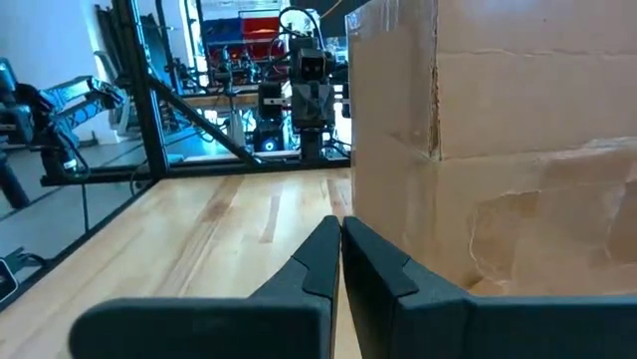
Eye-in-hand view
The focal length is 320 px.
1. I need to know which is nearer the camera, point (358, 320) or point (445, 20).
point (358, 320)
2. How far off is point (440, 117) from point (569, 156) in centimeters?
11.4
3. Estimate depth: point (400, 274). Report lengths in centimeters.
6.7
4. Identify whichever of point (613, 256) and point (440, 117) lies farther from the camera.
point (613, 256)
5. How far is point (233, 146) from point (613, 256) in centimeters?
60.3
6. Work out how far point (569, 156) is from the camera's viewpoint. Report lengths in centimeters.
25.4
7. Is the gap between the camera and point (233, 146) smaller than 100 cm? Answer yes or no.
Yes.
